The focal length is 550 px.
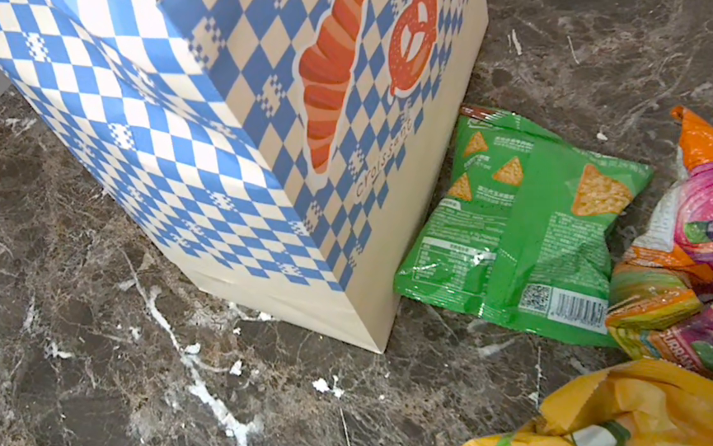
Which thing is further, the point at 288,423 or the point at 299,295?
the point at 288,423

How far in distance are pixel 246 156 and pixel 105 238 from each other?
32.0 cm

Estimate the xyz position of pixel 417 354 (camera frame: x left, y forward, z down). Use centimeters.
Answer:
(-3.6, 36.6, 7.8)

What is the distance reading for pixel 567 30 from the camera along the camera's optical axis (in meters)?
0.454

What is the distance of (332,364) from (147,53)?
0.847 ft

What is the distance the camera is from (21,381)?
0.415 meters

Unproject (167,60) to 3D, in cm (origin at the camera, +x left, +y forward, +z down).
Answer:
(5.6, 15.7, -4.5)

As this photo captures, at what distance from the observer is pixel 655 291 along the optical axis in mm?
315

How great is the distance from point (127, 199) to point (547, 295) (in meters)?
0.248

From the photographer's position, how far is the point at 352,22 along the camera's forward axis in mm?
217

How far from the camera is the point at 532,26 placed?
1.516 ft

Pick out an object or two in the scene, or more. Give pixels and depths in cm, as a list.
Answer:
- green chip packet (523, 232): 34.1 cm

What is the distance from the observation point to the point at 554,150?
0.366m

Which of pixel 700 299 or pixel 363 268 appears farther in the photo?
pixel 700 299

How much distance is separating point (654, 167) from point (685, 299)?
11.9 centimetres

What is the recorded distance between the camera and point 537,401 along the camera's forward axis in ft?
1.119

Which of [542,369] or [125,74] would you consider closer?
[125,74]

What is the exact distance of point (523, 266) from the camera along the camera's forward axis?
33.7 cm
